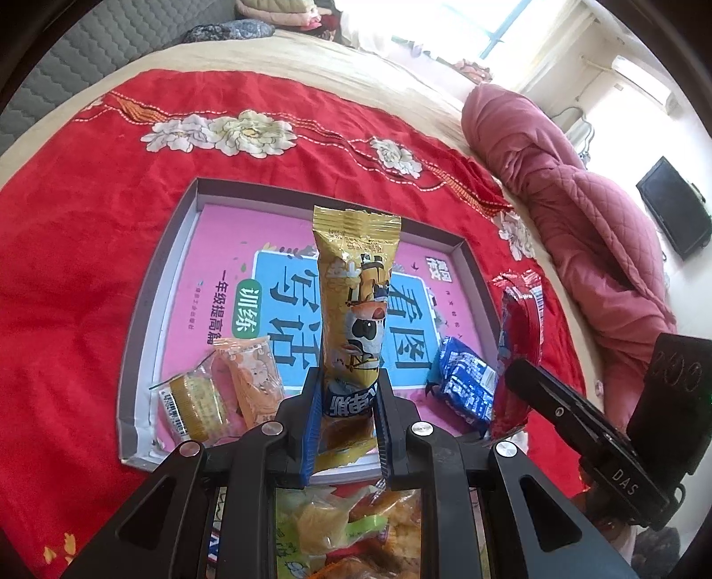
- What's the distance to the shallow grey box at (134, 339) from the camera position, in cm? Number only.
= 12.3
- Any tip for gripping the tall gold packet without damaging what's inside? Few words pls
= grip lightly, don't crush it
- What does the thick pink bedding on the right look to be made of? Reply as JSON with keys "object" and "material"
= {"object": "pink bedding", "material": "fabric"}
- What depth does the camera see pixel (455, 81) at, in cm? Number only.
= 177.3
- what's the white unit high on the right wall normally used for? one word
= cooling
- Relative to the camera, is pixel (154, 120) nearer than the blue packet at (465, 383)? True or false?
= false
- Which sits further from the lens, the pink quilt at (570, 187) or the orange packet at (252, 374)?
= pink quilt
